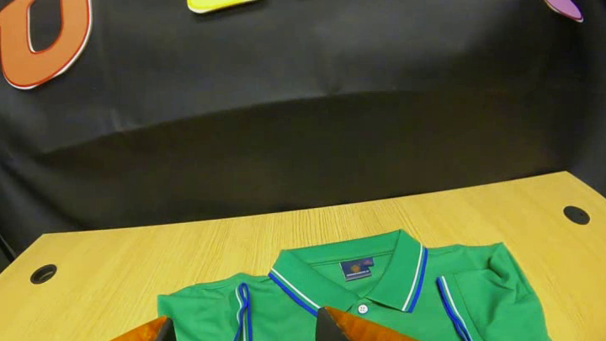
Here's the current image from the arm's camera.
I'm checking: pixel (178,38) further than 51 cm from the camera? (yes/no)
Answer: No
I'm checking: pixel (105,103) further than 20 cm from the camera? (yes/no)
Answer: Yes
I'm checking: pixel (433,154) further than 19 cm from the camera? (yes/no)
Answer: Yes
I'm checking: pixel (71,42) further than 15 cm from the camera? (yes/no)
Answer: Yes
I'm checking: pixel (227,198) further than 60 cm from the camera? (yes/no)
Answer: No
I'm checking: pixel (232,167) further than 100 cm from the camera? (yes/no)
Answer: No
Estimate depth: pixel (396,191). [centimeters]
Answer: 47.5 cm
